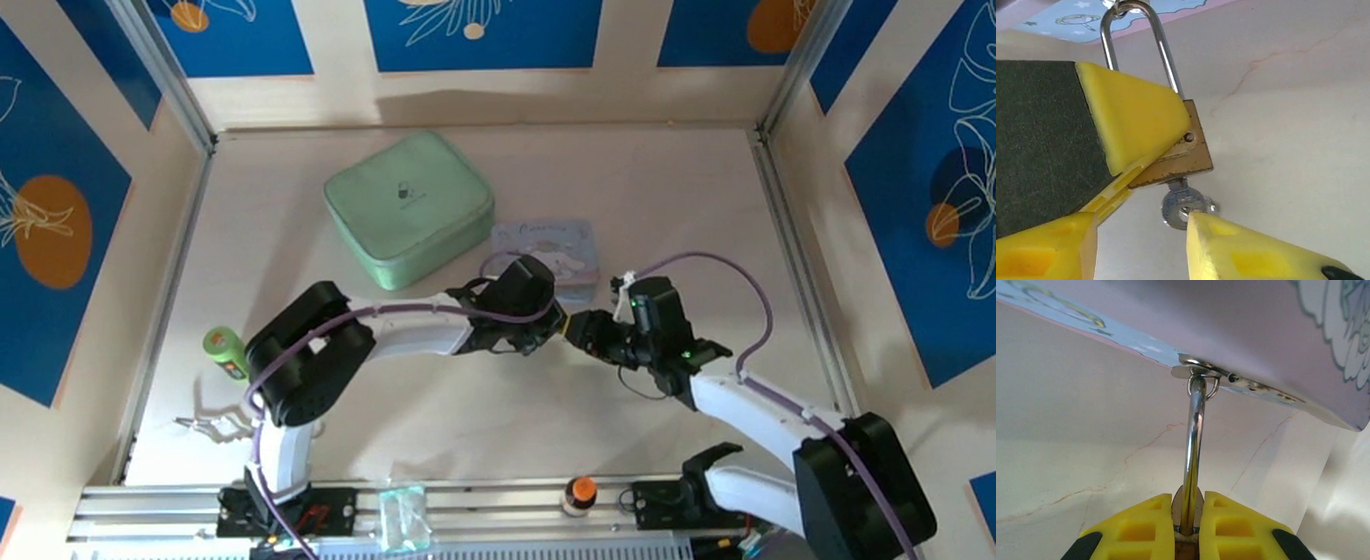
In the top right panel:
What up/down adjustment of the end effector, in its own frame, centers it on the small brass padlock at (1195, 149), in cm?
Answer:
0.8 up
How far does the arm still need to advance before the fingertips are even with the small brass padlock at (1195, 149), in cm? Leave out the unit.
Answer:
2.6
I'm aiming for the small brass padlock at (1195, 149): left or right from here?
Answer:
right
